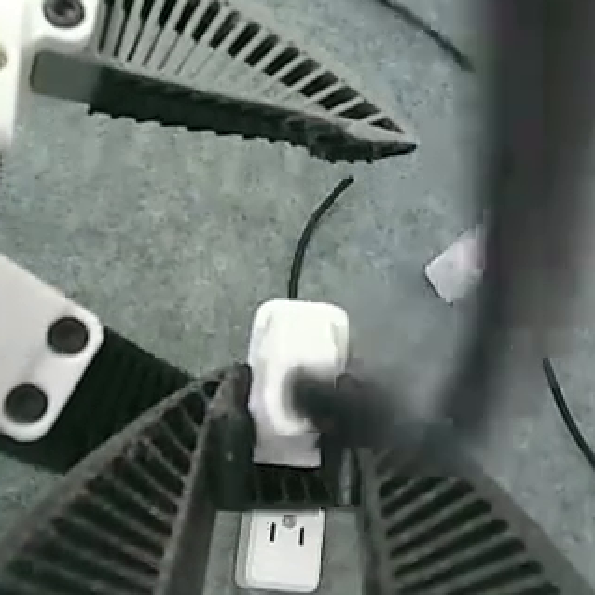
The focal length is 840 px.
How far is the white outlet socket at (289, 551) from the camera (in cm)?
32.0
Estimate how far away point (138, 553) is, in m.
0.087
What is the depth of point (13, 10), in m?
0.108
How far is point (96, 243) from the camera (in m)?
0.347
